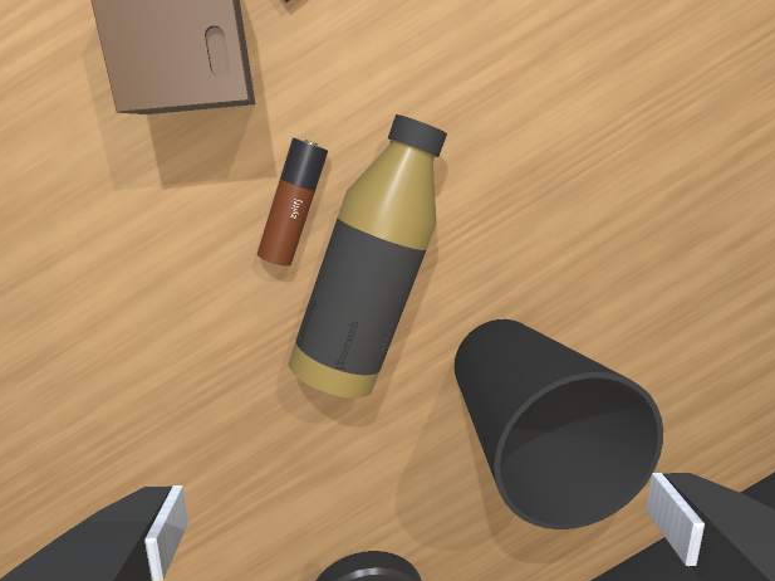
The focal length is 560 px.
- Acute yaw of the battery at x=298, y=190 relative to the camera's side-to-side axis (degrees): 70
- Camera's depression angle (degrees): 71
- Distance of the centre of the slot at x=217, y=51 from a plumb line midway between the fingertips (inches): 4.7
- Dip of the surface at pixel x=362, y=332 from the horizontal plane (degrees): 6
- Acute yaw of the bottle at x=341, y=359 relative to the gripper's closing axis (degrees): 69
